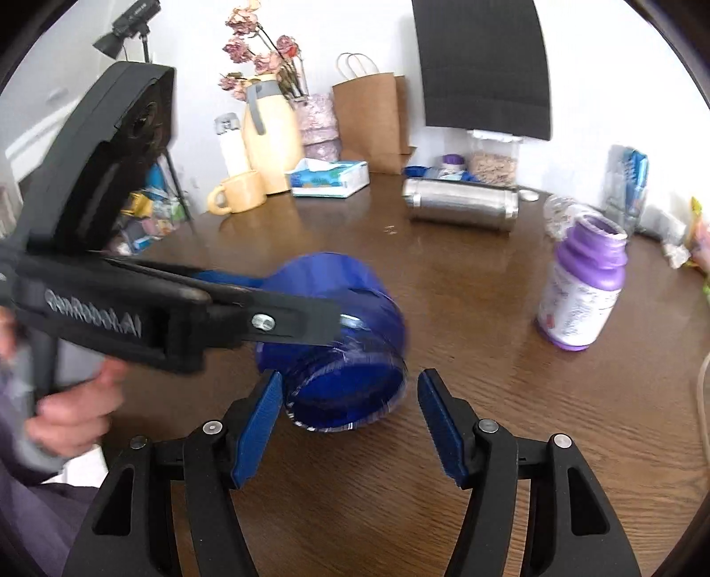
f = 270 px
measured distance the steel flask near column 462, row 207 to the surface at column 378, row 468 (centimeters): 30.5
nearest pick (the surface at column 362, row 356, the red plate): no red plate in view
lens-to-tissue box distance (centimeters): 47.4
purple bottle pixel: column 581, row 289
